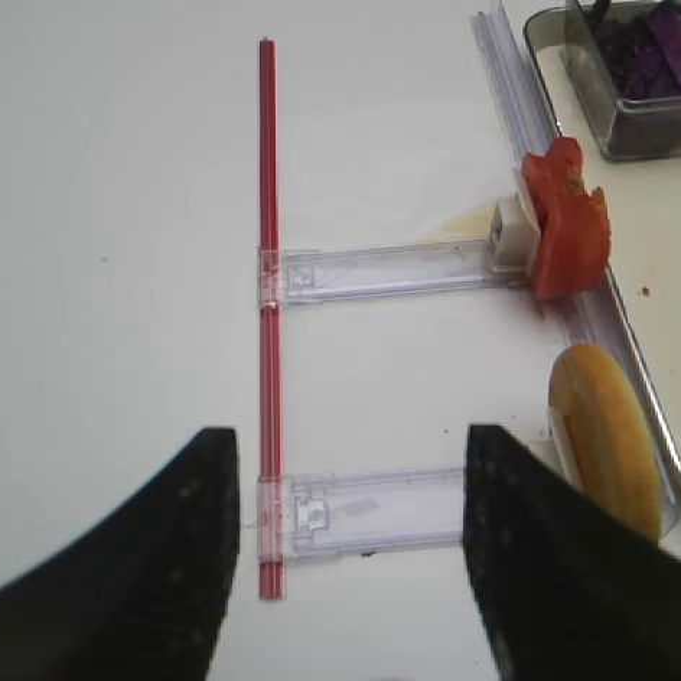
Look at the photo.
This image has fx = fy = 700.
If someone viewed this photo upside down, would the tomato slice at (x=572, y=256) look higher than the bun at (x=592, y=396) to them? No
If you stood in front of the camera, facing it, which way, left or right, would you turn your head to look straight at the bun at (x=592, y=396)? Left
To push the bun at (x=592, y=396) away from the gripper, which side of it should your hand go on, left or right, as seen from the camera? Left
